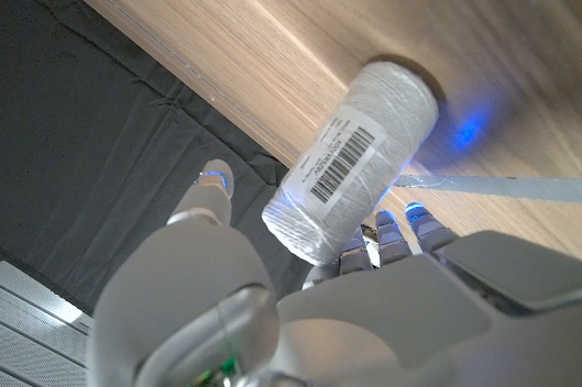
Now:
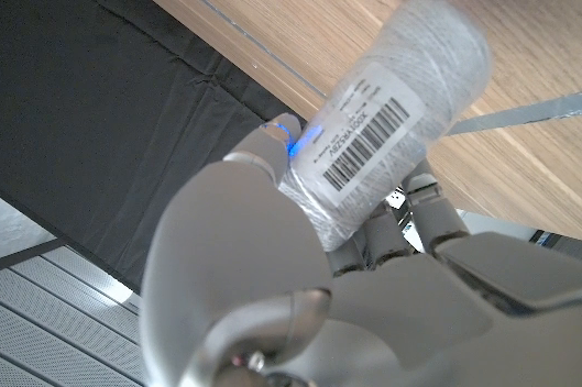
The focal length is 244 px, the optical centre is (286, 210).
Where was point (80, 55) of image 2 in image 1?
[35, 68]
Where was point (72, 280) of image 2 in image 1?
[11, 299]
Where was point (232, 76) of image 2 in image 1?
[194, 101]
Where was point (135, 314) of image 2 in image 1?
[85, 335]
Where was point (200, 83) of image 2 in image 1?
[162, 105]
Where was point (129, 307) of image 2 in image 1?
[78, 327]
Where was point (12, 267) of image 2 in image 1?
out of view
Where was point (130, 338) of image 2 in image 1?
[78, 361]
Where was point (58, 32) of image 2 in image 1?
[11, 43]
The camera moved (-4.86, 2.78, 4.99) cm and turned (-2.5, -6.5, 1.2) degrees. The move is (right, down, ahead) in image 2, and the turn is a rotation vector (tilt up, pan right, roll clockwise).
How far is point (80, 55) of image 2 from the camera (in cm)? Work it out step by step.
In image 1: (35, 68)
Lens distortion: small, but non-square pixels can throw off triangulation
Depth ≈ 79.5 cm
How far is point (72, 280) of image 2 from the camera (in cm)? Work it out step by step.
In image 1: (11, 299)
Lens distortion: small, but non-square pixels can throw off triangulation
Depth ≈ 166.5 cm
